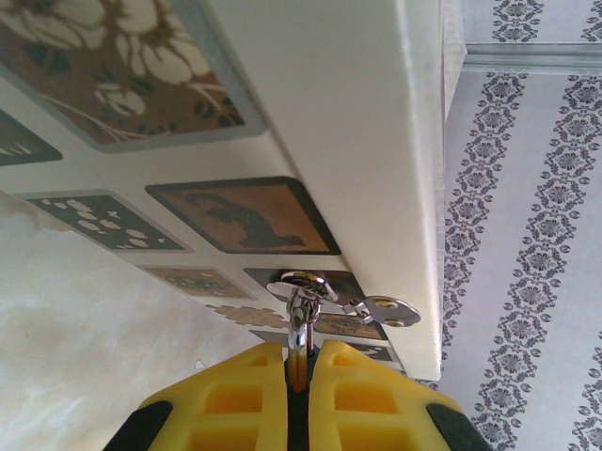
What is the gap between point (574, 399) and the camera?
0.570 m

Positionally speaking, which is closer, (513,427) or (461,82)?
(513,427)

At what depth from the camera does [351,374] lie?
0.074 metres

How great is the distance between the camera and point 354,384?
2.81 inches

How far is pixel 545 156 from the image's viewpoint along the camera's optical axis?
2.118ft

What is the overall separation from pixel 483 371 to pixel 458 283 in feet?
0.506

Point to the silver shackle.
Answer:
(299,324)

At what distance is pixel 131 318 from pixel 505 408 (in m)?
0.661

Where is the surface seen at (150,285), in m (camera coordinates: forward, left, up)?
(0.177, 0.069, -0.027)

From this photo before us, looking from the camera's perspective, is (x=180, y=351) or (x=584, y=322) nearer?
(x=180, y=351)

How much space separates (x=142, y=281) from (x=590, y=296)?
686mm

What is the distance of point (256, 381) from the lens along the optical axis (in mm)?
72

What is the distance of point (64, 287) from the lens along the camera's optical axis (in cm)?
14.1

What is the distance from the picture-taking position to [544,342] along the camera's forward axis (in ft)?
1.968

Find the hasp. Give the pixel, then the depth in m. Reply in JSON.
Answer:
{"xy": [390, 308], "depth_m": 0.100}

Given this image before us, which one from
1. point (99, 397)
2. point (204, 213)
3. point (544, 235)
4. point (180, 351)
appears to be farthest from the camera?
point (544, 235)

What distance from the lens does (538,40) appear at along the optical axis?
2.116 ft

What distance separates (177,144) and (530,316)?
70.9cm

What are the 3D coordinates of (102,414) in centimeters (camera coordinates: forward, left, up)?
(17.1, 9.0, -8.7)
